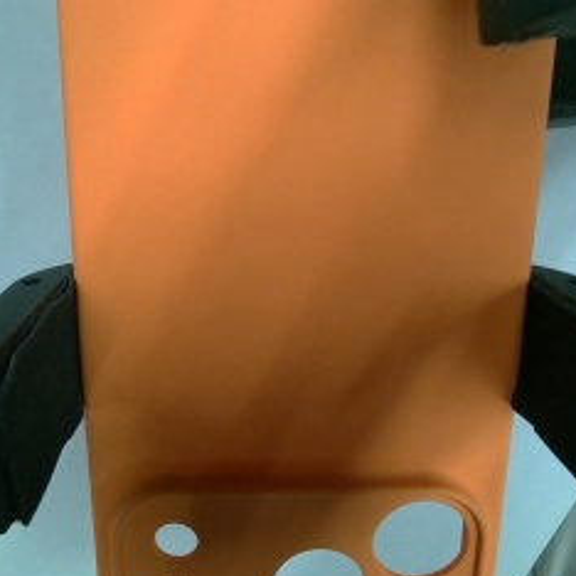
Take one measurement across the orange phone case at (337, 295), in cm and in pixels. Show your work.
Physical size ≈ 6.7 cm
Edges: (80, 295), (523, 295)
Size in pixels = 523 - 80 = 443 px
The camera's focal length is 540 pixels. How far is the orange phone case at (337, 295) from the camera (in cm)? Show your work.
Depth = focal length × physical size / size in pixels = 540 × 6.7 / 443 = 8.2 cm
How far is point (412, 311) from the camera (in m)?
0.081
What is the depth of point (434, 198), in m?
0.078
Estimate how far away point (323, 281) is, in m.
0.080
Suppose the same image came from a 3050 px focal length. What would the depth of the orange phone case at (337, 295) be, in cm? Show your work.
Depth = focal length × physical size / size in pixels = 3050 × 6.7 / 443 = 46.1 cm
